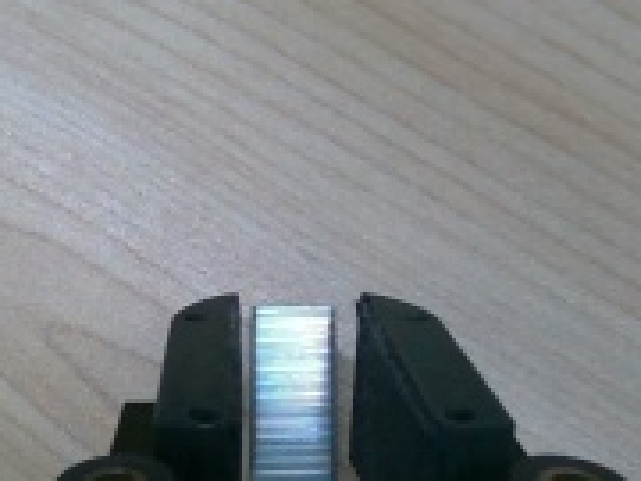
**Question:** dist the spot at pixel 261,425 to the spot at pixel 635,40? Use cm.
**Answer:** 9.6 cm

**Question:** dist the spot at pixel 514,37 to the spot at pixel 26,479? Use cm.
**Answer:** 10.9 cm

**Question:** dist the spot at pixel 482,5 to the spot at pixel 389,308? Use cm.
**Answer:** 7.0 cm

